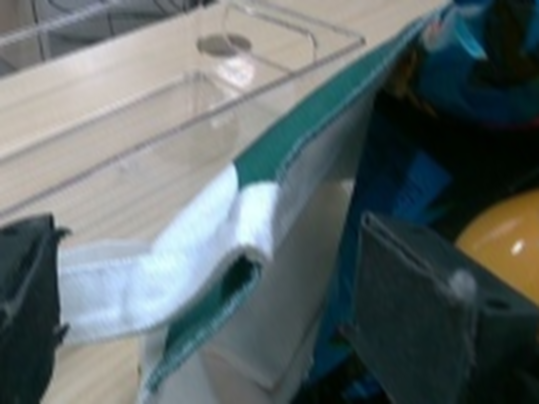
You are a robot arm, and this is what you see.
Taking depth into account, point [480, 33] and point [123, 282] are 9.9 cm apart.
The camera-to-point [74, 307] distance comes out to 11.2 cm.
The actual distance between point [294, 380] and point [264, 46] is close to 35.4 cm.
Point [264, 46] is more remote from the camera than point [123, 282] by 38.5 cm.
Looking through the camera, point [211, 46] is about 49.8 cm away.
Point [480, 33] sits 13.7 cm from the camera.
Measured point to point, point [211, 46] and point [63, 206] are 24.6 cm apart.
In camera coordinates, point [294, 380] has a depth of 21.7 cm.
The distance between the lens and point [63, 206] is 31.1 cm.
